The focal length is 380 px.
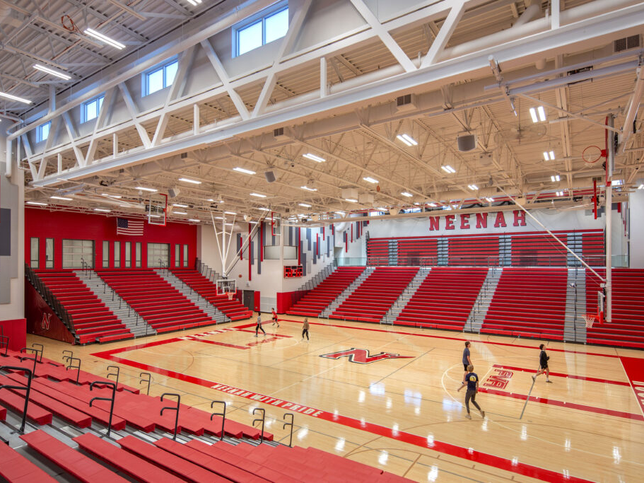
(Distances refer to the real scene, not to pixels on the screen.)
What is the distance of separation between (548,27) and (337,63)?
4179 millimetres

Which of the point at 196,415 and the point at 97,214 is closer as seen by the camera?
the point at 196,415

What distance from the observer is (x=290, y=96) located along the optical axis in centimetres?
976

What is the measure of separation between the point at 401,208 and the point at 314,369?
39.2ft

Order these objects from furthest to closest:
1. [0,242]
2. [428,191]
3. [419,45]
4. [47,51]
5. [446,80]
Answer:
[428,191]
[0,242]
[47,51]
[419,45]
[446,80]

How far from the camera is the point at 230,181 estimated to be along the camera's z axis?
1805 centimetres

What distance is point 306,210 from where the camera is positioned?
24.1 m

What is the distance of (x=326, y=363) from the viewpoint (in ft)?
46.7

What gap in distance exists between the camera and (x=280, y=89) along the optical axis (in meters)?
9.35

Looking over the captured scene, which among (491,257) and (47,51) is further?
(491,257)

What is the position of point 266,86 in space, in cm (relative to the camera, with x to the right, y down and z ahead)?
(-106, -295, 725)

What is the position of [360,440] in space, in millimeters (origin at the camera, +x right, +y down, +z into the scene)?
(788, 4072, 7700)

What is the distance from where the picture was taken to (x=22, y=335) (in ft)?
51.7

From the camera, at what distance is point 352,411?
9.29 metres

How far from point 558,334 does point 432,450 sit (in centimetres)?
1476

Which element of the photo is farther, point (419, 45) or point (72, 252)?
point (72, 252)

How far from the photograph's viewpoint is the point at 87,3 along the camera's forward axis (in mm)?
7894

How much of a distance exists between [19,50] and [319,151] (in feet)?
23.4

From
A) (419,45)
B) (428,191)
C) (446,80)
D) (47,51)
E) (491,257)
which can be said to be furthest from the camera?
(491,257)

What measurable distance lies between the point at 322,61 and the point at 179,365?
11913 mm

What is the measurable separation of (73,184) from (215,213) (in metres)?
9.97

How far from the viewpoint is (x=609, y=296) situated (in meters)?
8.97

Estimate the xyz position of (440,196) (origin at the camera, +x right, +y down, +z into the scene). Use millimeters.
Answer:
(5821, -2221, 18408)
